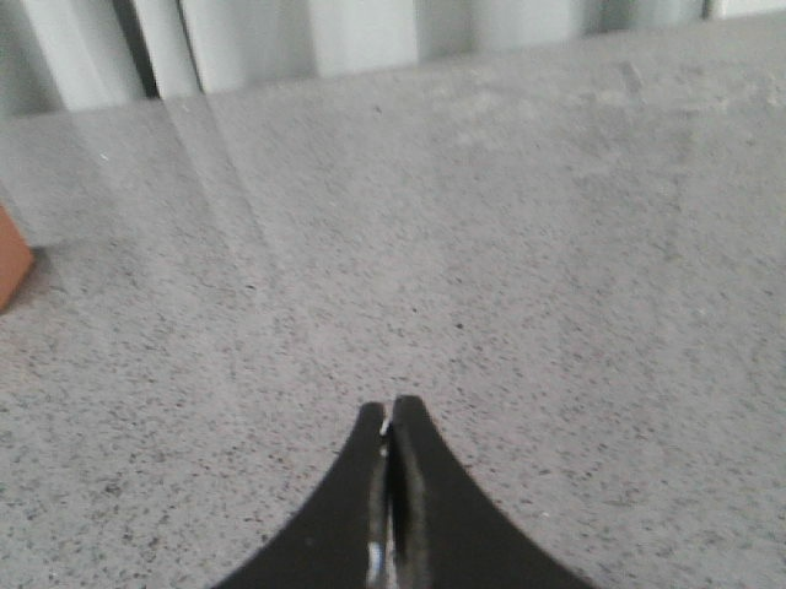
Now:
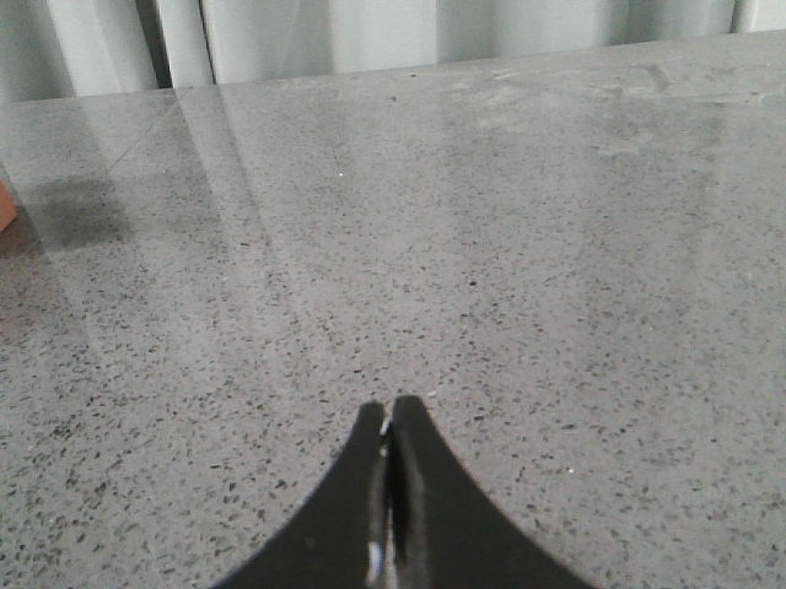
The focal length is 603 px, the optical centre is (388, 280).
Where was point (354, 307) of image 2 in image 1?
[354, 353]
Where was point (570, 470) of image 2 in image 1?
[544, 513]
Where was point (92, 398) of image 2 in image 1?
[134, 456]
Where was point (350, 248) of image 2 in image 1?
[347, 289]
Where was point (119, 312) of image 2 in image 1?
[145, 365]
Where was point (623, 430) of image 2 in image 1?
[588, 473]
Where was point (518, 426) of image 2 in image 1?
[501, 472]
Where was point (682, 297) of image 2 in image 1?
[642, 336]
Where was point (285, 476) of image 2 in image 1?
hidden
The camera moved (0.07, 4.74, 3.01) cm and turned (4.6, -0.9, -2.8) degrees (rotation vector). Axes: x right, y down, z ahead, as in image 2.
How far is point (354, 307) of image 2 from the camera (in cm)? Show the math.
Same point in image 1: (354, 353)
Lens distortion: small
With the camera's turn undone = (354, 353) rotated by (-4.6, 0.9, 2.8) degrees = (358, 401)
Parallax in y = 401 - 307 = 94 px
Pixels from centre = 401 - 280 = 121 px
Depth = (focal length · move down - pixels from centre · move ahead) / parallax = (603 · 4.74 - 121 · 3.01) / 94 = (2858.22 - 364.21) / 94 = 2494.01 / 94 = 26.5 cm
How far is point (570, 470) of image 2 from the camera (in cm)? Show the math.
Same point in image 1: (544, 513)
Lens distortion: small
With the camera's turn undone = (544, 513) rotated by (-4.6, 0.9, 2.8) degrees = (547, 580)
Parallax in y = 580 - 470 = 110 px
Pixels from centre = 580 - 280 = 300 px
Depth = (focal length · move down - pixels from centre · move ahead) / parallax = (603 · 4.74 - 300 · 3.01) / 110 = (2858.22 - 903) / 110 = 1955.22 / 110 = 17.8 cm
